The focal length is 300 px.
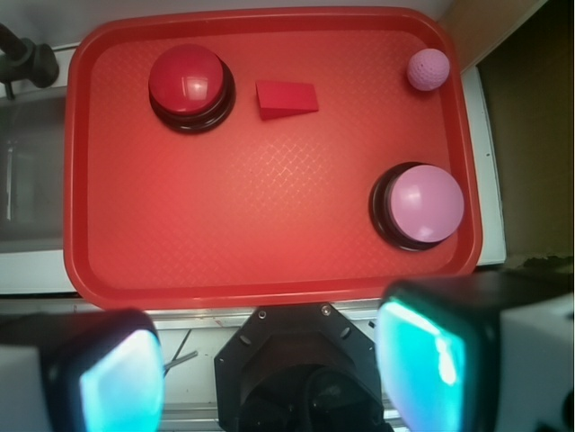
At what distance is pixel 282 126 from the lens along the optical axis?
30.6 cm

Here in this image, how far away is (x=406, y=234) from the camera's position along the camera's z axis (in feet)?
0.864

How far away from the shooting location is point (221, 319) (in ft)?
0.957

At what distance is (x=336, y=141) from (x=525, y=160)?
0.625 feet

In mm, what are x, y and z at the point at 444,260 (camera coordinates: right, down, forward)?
(176, 41, 297)

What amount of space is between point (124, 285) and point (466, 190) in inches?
13.99

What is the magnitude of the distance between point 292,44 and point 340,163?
14.1 cm

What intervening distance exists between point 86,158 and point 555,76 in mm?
459

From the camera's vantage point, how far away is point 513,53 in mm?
273

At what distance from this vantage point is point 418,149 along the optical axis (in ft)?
1.009

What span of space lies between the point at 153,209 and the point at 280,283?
0.148 meters

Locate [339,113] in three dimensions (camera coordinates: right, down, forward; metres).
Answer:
(0.069, -0.111, 0.309)

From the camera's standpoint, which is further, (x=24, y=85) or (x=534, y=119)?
(x=24, y=85)

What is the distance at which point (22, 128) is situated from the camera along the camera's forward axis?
0.312m

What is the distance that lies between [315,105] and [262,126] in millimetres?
59

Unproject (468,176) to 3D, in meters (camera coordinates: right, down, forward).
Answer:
(0.196, -0.044, 0.288)

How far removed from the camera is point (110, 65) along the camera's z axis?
1.025ft

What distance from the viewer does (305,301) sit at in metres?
0.280

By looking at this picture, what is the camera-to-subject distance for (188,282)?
0.290 m
